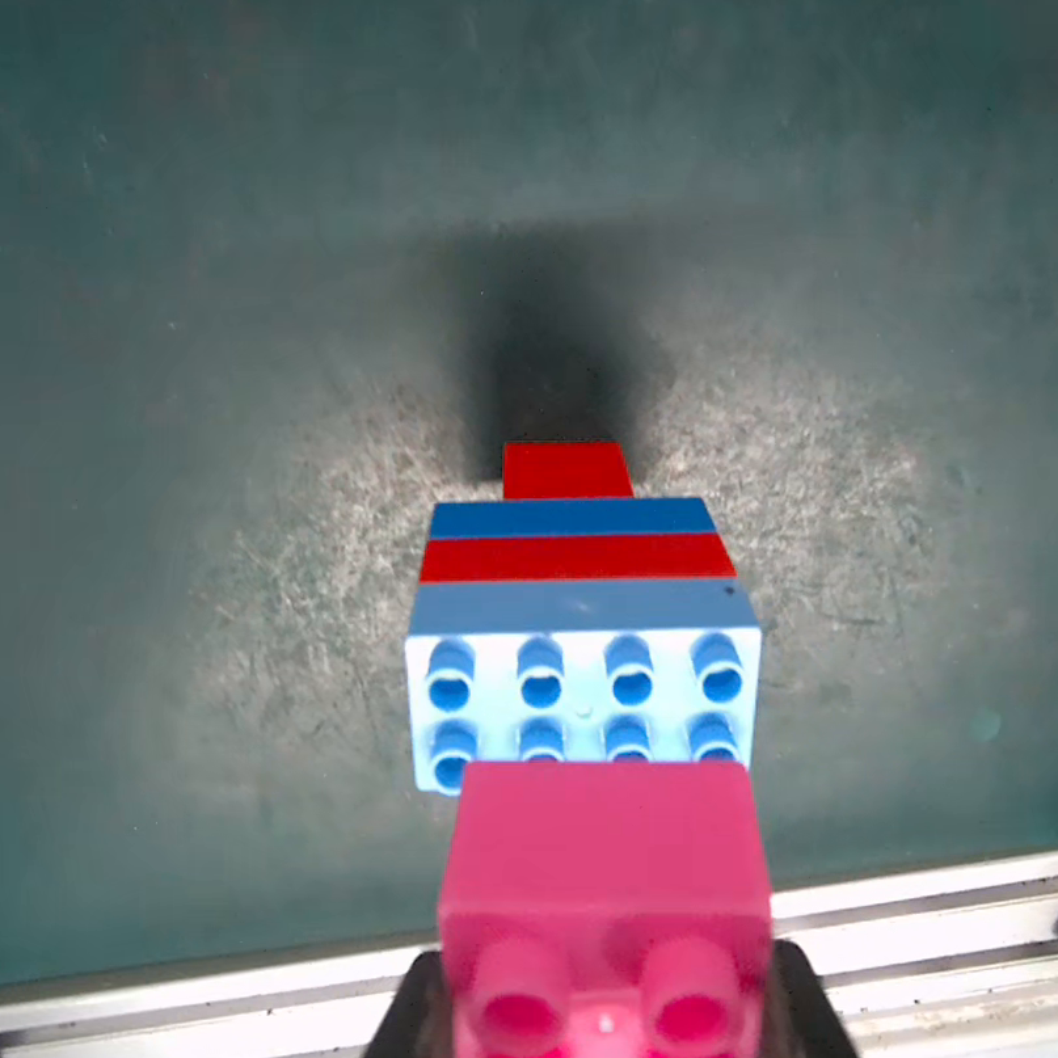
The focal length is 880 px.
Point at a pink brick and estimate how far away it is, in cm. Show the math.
Position in the image: (602, 886)
Edge pixels: (445, 961), (768, 961)
Size in pixels = 768 - 445 = 323 px
Actual size ≈ 3.2 cm
Distance from the camera = focal length × actual size / size in pixels = 880 × 3.2 / 323 = 8.7 cm
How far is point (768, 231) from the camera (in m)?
0.222
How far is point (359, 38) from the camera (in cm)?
20.1
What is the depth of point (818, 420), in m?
0.241
